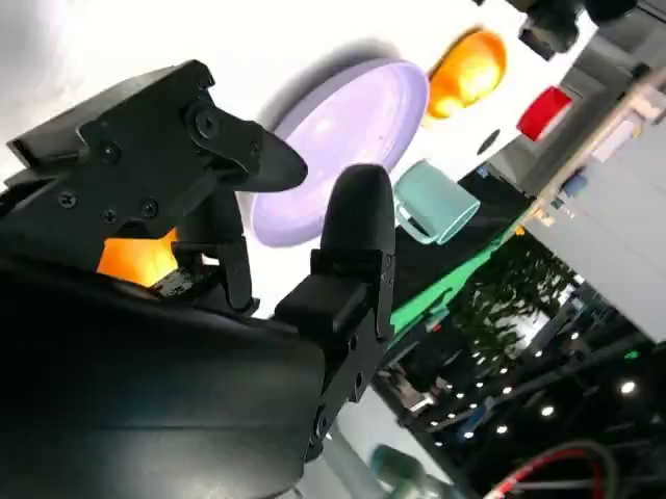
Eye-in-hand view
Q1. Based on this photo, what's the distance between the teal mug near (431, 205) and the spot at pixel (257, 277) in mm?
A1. 239 mm.

